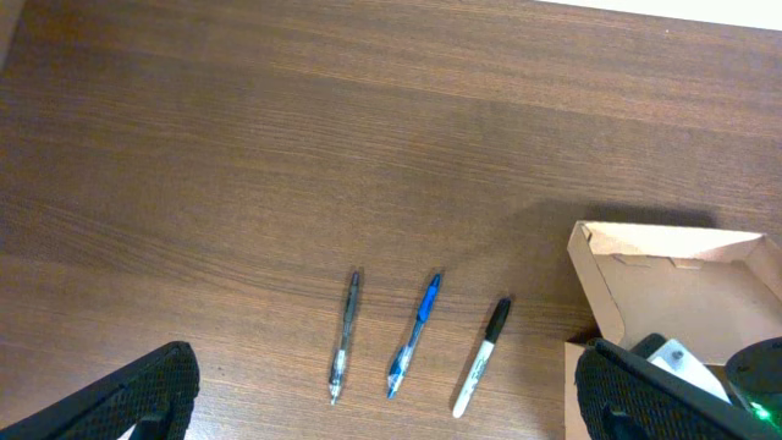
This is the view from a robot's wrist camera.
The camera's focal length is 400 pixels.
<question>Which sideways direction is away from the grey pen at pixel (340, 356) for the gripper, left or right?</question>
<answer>right</answer>
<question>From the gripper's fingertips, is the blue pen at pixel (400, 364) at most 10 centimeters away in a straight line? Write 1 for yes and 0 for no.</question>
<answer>0</answer>
